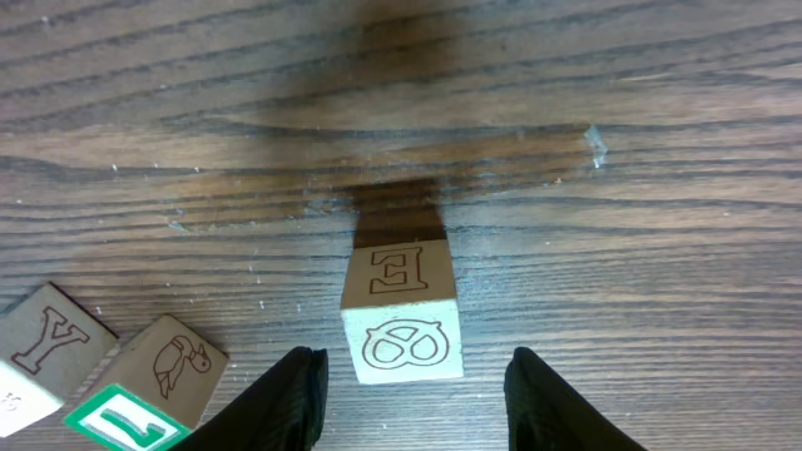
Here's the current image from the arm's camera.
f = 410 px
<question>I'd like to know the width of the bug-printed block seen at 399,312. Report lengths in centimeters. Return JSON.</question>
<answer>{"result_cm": 2.9}</answer>
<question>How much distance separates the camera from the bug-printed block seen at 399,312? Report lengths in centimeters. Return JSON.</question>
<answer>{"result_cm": 10.4}</answer>
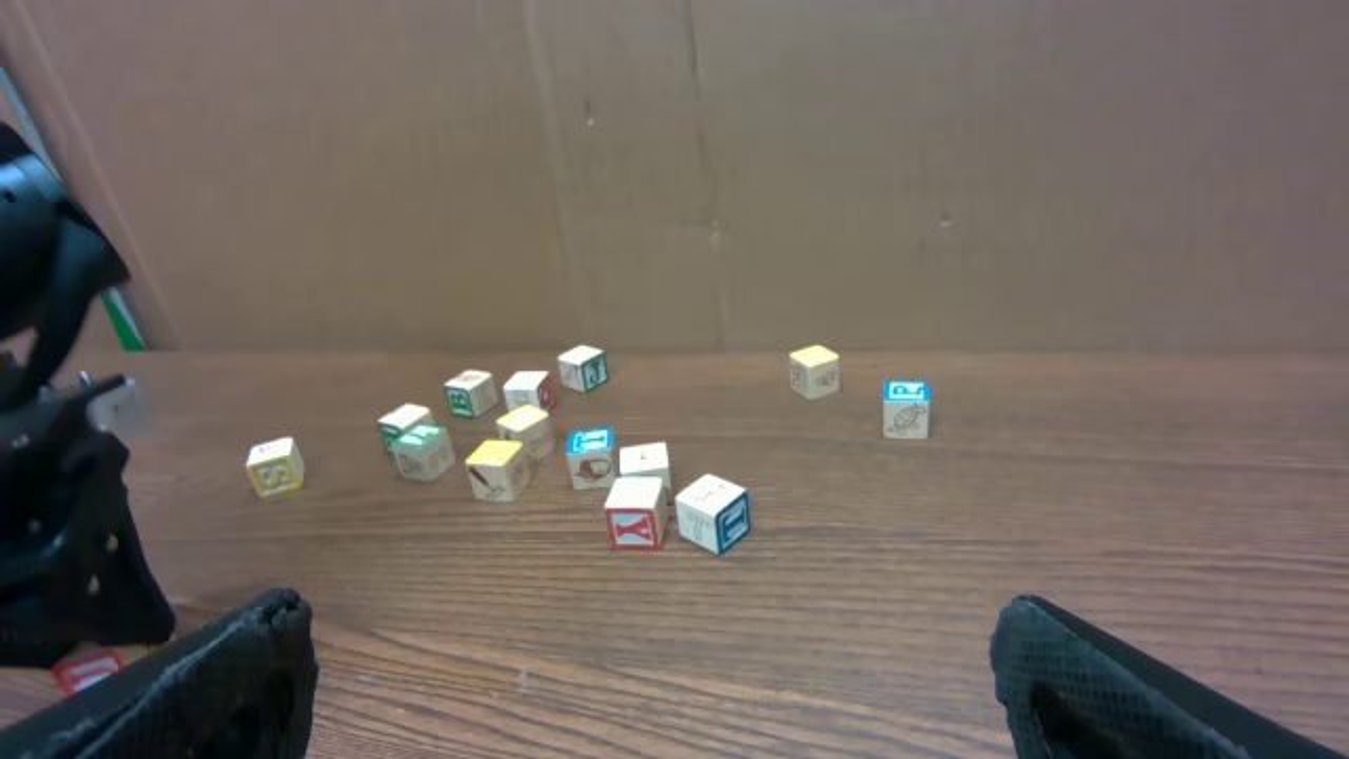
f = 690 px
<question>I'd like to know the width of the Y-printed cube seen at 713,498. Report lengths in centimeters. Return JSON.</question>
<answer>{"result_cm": 4.1}</answer>
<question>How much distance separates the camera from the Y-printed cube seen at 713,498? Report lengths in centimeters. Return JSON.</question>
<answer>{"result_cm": 38.7}</answer>
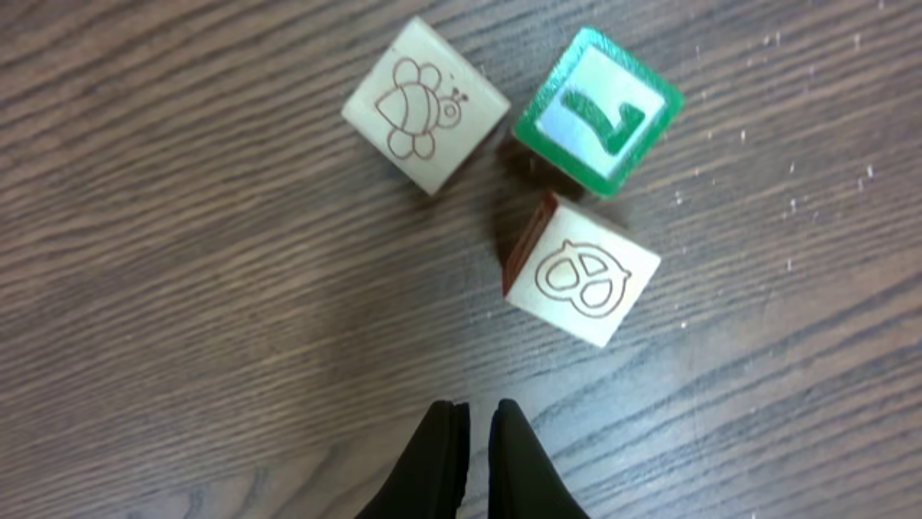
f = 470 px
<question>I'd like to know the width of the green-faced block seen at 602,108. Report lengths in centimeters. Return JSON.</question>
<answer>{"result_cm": 2.9}</answer>
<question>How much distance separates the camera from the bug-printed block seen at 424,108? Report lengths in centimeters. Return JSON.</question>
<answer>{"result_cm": 11.1}</answer>
